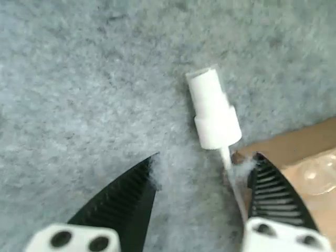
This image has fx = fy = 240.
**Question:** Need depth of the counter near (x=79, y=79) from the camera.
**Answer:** Somewhere near 11.8 cm.

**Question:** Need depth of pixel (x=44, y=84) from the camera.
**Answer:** Somewhere near 11.5 cm.

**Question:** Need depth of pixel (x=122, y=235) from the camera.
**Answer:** Somewhere near 7.9 cm.

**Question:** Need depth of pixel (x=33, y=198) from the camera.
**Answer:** Somewhere near 12.7 cm.

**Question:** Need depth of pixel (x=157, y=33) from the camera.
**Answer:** Somewhere near 12.1 cm.

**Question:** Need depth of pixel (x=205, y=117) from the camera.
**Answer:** Somewhere near 12.5 cm.

